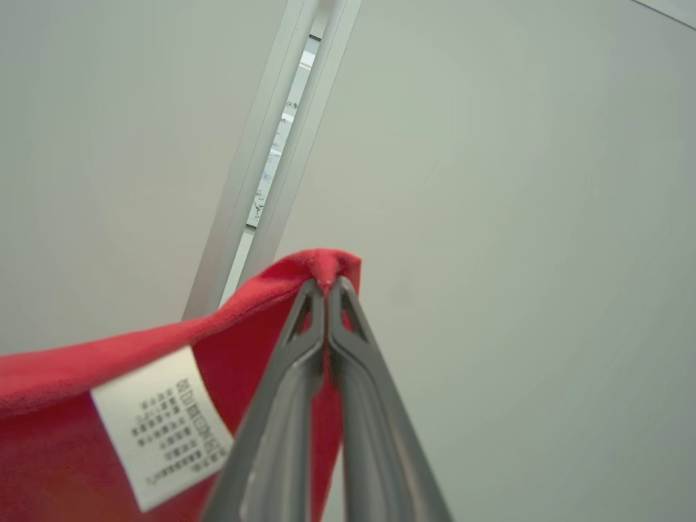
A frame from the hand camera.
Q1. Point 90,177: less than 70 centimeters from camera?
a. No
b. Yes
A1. b

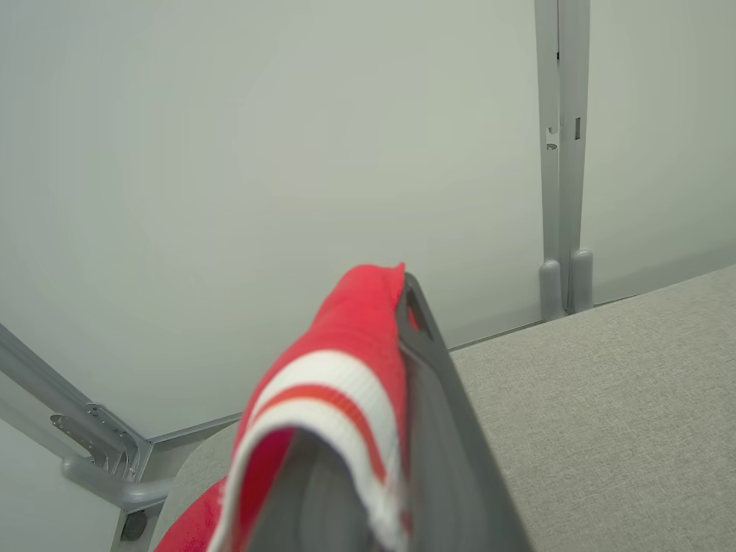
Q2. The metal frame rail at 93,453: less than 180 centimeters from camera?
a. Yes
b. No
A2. a

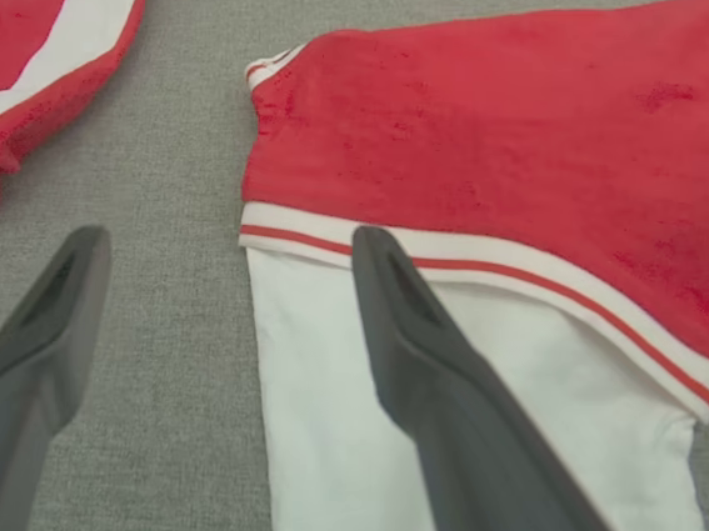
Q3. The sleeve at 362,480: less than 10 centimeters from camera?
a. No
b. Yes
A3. a

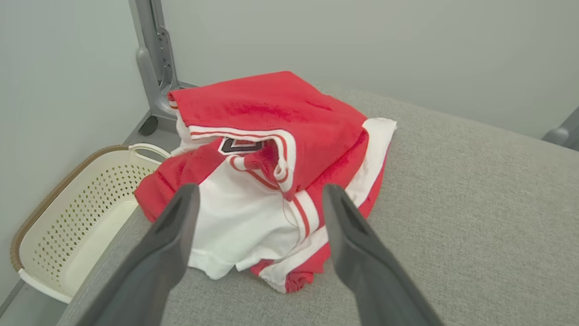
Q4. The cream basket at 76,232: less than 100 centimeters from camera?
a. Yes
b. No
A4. a

